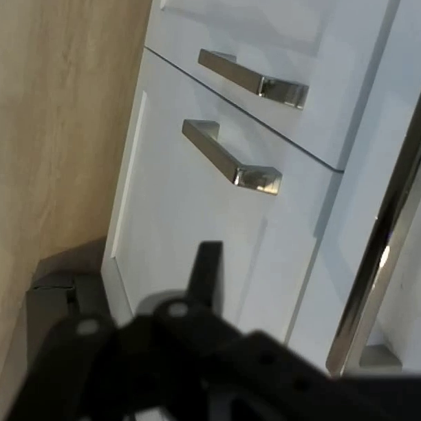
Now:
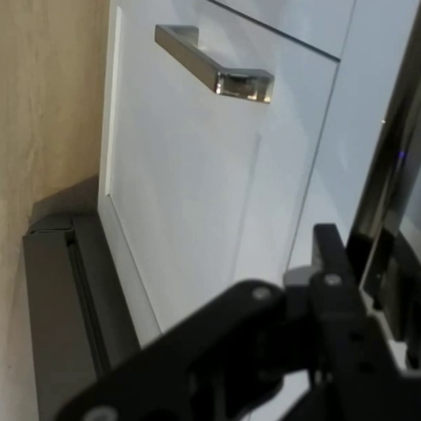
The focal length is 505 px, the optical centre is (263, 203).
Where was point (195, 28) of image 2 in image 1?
[216, 123]
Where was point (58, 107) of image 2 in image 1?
[76, 173]
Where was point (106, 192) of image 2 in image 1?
[112, 255]
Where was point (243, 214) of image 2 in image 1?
[247, 286]
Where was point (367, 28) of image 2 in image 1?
[359, 151]
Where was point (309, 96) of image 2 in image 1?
[311, 195]
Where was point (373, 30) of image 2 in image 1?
[363, 154]
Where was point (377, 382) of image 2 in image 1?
on the gripper
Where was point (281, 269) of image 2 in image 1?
hidden
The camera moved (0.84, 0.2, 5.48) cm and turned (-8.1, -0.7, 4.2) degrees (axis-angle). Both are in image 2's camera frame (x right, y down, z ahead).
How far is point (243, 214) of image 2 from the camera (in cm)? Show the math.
In image 1: (247, 286)
Lens distortion: small
Corrected for the turn = (247, 286) rotated by (8.1, 0.7, -4.2) degrees = (257, 215)
Disparity in x = 257 − 243 = 14 px
Pixels from centre = 257 − 263 = -6 px
Depth = (focal length × move right − pixels from centre × move ahead) / disparity = (505 × 0.84 − (-6) × 5.48) / 14 = (424.2 − (-32.88)) / 14 = 457.08 / 14 = 32.6 cm
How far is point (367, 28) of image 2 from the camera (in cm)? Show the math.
In image 1: (359, 151)
Lens distortion: small
Corrected for the turn = (359, 151) rotated by (8.1, 0.7, -4.2) degrees = (361, 70)
Disparity in y = 70 − 28 = 42 px
Pixels from centre = 70 − 203 = -133 px
Depth = (focal length × move down − pixels from centre × move ahead) / disparity = (505 × 0.2 − (-133) × 5.48) / 42 = (101 − (-728.84)) / 42 = 829.84 / 42 = 19.8 cm
